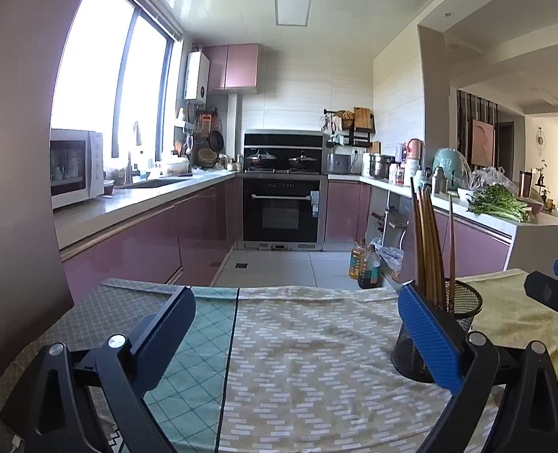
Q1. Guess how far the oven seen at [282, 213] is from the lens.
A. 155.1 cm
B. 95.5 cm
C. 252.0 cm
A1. C. 252.0 cm

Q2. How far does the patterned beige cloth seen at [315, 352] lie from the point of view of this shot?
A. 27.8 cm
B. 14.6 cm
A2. A. 27.8 cm

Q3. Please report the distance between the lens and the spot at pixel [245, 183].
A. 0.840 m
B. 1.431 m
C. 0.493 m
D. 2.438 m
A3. D. 2.438 m

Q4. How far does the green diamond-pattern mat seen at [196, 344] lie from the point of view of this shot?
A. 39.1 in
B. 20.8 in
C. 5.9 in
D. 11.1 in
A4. D. 11.1 in

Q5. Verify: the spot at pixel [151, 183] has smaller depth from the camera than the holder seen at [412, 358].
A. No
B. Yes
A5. A. No

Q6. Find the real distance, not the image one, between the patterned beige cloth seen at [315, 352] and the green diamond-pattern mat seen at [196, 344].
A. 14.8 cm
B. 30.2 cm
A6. A. 14.8 cm

